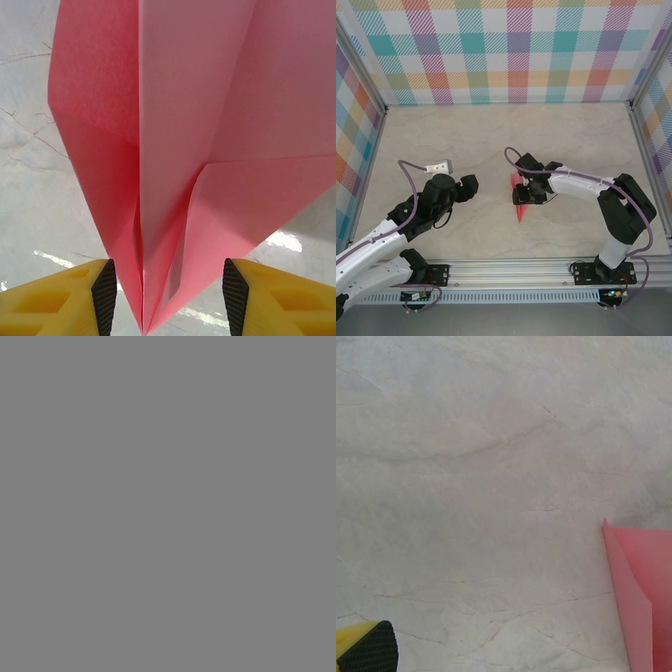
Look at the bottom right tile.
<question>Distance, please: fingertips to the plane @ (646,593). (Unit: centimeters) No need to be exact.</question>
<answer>26 cm.</answer>
